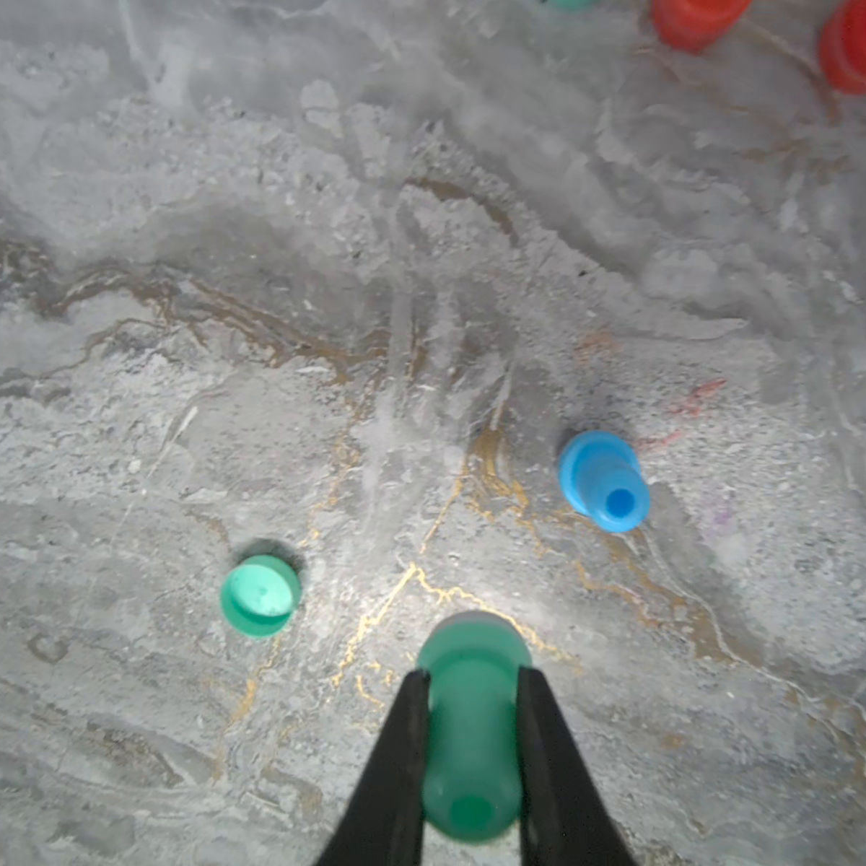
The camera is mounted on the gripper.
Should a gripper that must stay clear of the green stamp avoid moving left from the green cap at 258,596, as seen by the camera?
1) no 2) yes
1
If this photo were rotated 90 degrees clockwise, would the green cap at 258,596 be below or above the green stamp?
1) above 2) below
1
